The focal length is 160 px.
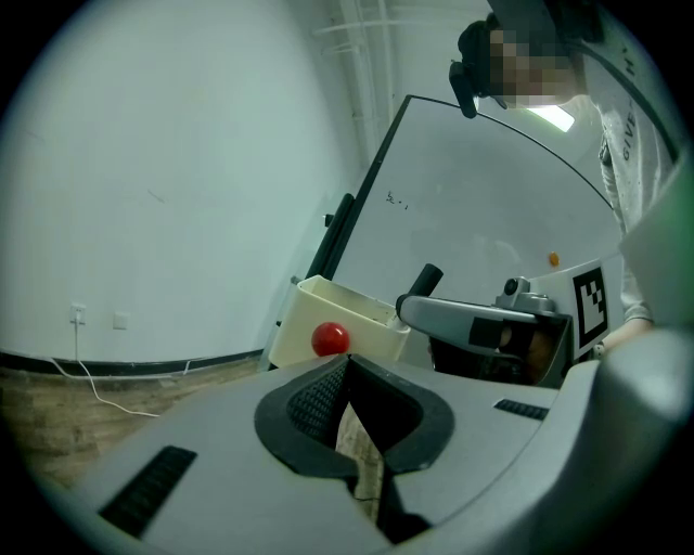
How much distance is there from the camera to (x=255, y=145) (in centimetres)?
93.2

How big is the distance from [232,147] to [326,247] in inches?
47.73

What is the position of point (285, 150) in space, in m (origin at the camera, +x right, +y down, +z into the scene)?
(-0.553, -1.131, 1.201)

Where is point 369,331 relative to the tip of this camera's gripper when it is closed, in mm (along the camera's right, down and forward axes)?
(10, -7, 22)

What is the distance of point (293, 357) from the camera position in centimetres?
14.0

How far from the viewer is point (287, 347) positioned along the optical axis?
14.3 centimetres

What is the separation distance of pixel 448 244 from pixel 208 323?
1.66 m

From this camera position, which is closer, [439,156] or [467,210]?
[467,210]

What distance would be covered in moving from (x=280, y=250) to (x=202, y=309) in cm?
92.3

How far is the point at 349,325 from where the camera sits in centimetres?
13.5

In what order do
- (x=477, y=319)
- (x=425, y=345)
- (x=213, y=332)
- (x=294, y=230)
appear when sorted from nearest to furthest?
(x=477, y=319) → (x=425, y=345) → (x=213, y=332) → (x=294, y=230)

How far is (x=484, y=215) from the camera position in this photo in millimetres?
258

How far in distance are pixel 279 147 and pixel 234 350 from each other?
6.569 feet

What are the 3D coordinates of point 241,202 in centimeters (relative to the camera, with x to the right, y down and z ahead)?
(-80.8, -56.5, 105.6)

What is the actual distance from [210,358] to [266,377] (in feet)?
5.87

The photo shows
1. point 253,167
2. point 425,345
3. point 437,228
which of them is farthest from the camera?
point 253,167

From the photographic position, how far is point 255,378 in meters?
0.07

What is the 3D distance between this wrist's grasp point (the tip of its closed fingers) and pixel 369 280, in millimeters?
155

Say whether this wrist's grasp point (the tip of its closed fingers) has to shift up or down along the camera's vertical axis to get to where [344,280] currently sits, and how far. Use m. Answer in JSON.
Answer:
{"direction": "up", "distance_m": 0.047}

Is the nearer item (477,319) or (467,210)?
(477,319)

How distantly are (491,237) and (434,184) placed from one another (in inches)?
6.05

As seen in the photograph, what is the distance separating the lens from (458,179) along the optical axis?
283 millimetres

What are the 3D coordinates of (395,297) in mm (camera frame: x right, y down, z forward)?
(73, 33, 244)

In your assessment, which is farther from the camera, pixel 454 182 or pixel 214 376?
pixel 214 376

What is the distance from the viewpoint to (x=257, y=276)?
4.839 feet

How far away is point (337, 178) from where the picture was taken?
2099mm

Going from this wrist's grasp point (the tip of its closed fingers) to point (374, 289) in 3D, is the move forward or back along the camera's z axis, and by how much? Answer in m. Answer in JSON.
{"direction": "forward", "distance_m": 0.140}
